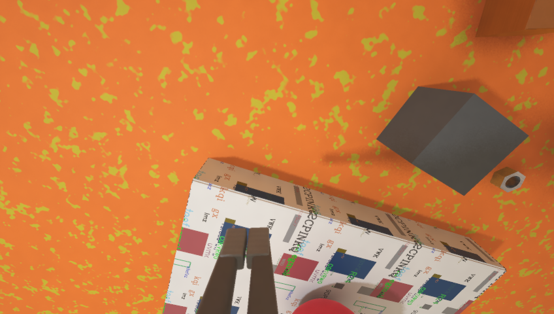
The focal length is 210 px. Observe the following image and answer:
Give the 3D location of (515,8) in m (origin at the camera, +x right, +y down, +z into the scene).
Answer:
(0.122, -0.076, 0.106)

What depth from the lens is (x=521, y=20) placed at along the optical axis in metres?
0.104

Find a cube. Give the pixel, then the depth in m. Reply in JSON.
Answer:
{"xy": [451, 136], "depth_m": 0.109}

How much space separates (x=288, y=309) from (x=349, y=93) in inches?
7.07

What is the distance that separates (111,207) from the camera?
17.4 cm

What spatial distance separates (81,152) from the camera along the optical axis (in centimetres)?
15.5

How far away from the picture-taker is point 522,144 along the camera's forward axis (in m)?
0.157

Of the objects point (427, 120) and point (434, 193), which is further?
point (434, 193)

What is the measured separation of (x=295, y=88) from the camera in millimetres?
139

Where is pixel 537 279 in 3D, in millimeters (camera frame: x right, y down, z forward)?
(270, 127, 216)

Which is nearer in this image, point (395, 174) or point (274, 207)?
point (274, 207)

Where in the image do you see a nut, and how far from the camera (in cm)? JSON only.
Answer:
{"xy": [503, 176], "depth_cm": 15.9}

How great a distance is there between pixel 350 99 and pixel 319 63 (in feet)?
0.107

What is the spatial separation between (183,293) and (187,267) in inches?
1.16

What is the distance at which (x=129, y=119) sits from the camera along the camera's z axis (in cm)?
14.5

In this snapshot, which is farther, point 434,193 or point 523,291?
point 523,291

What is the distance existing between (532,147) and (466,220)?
0.240 feet

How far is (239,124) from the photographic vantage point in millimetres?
148

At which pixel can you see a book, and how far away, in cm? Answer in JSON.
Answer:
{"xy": [323, 250], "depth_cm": 15.1}

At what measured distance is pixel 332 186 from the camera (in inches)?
6.65
